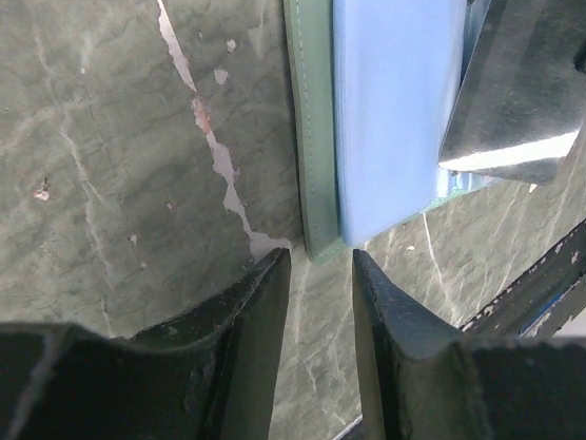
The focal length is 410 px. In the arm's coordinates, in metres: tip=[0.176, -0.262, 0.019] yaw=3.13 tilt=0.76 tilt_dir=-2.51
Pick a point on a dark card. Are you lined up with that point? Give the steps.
Dark card: pixel (539, 60)
Where the gripper would land, going straight down: (322, 249)
Gap right in the image ≈ 0.084 m
Gap up in the image ≈ 0.064 m
Image right, in the arm's axes = (cos(yaw), sin(yaw)) = (cos(3.13), sin(3.13)) = (-1.000, 0.012)
Image up, in the arm's axes = (-sin(yaw), cos(yaw)) = (-0.012, -1.000)
Move = gap right × image right + gap up × image up = 0.084 × (-1.000, 0.012) + 0.064 × (-0.012, -1.000) = (-0.085, -0.063) m
New position = tip + move = (0.176, -0.262) + (-0.085, -0.063) = (0.091, -0.325) m
Distance to move = √((-0.085)² + (-0.063)²) = 0.106 m
Lined up (within 0.02 m)? 0.106 ≥ 0.02, so no
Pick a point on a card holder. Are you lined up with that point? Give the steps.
Card holder: pixel (390, 100)
Where the gripper would land, going straight down: (322, 249)
Gap right in the image ≈ 0.023 m
Gap up in the image ≈ 0.053 m
Image right, in the arm's axes = (cos(yaw), sin(yaw)) = (cos(3.13), sin(3.13)) = (-1.000, 0.012)
Image up, in the arm's axes = (-sin(yaw), cos(yaw)) = (-0.012, -1.000)
Move = gap right × image right + gap up × image up = 0.023 × (-1.000, 0.012) + 0.053 × (-0.012, -1.000) = (-0.024, -0.053) m
New position = tip + move = (0.176, -0.262) + (-0.024, -0.053) = (0.152, -0.315) m
Distance to move = √((-0.024)² + (-0.053)²) = 0.058 m
Lined up (within 0.02 m)? 0.058 ≥ 0.02, so no
